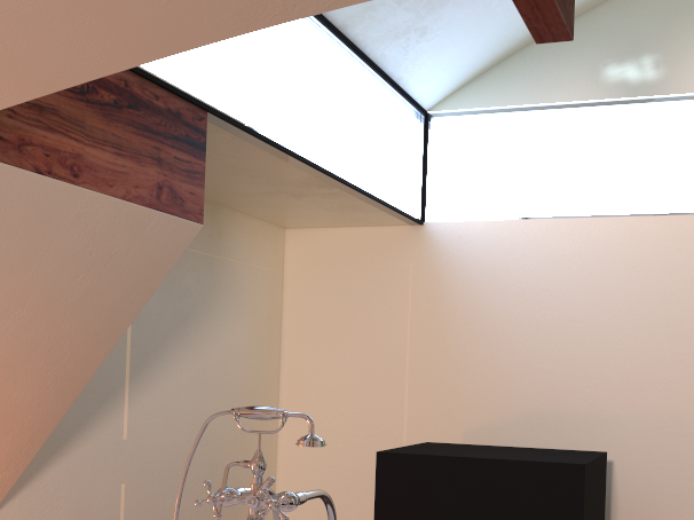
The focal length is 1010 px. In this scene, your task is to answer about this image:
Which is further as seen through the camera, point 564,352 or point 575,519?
point 564,352

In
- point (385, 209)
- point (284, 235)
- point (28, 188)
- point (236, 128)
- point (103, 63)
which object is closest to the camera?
point (103, 63)

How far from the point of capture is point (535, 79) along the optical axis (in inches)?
214

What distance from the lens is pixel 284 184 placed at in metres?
4.46

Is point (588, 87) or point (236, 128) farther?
point (588, 87)

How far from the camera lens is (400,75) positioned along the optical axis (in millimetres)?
5037

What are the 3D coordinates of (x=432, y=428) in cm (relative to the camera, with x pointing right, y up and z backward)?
(45, -90, -534)

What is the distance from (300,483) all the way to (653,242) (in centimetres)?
226

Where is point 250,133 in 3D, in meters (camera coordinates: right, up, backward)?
(-0.33, 0.43, -3.53)

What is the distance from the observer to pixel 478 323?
5325 millimetres

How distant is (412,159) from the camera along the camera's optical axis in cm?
550

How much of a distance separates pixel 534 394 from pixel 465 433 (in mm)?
414

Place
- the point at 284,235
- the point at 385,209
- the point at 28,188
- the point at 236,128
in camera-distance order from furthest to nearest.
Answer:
the point at 284,235
the point at 385,209
the point at 236,128
the point at 28,188

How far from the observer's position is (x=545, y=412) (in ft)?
16.9

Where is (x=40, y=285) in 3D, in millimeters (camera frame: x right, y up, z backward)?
(-826, -69, -2723)

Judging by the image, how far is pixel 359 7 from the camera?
4.29 m

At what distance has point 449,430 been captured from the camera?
5.31 metres

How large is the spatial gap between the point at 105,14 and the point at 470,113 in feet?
12.1

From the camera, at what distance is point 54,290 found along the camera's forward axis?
2786 millimetres

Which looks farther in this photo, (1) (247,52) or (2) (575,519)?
(2) (575,519)

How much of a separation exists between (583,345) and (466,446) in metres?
0.83

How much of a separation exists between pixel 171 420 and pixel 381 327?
1.43 metres

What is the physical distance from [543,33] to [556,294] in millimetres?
2525
